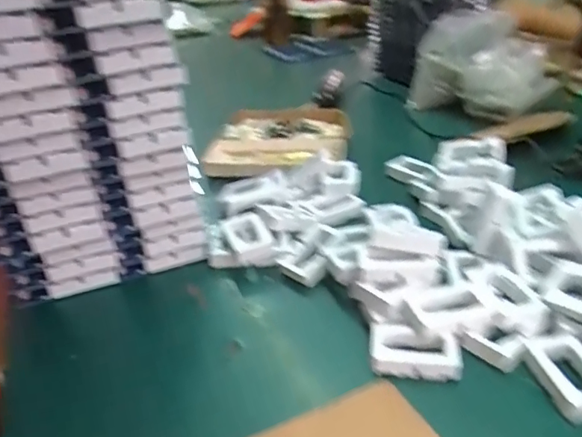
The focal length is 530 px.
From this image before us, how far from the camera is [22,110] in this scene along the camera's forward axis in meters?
0.406

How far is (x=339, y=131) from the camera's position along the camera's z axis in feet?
2.608

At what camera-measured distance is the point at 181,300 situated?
0.505m

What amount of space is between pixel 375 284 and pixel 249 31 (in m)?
1.266

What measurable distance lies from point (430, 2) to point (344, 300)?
2.152 feet

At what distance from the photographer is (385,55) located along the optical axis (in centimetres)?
114.2

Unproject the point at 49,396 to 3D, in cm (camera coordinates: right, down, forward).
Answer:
(-21.0, 15.5, 46.1)

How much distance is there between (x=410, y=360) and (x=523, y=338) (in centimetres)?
8.8

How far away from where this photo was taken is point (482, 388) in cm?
39.0

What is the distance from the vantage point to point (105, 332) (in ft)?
1.597

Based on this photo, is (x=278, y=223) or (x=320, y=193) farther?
(x=320, y=193)

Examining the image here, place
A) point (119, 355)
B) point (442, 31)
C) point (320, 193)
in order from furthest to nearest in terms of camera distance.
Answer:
point (442, 31) > point (320, 193) > point (119, 355)

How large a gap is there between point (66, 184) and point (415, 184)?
0.392 metres

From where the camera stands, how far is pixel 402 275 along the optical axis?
1.437 ft

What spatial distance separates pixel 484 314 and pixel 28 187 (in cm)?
38.1

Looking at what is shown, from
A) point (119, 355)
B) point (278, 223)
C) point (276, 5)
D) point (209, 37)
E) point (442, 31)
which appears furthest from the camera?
point (209, 37)

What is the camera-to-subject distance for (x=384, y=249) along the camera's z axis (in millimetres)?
448

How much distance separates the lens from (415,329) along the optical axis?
0.404 m

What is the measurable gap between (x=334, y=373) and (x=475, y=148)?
0.950 ft

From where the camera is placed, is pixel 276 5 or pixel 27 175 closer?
pixel 27 175

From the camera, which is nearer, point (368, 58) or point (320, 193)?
point (320, 193)

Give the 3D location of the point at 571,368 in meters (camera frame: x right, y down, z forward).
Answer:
(0.206, 0.110, 0.387)

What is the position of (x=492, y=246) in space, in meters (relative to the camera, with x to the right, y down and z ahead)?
(0.182, 0.025, 0.476)
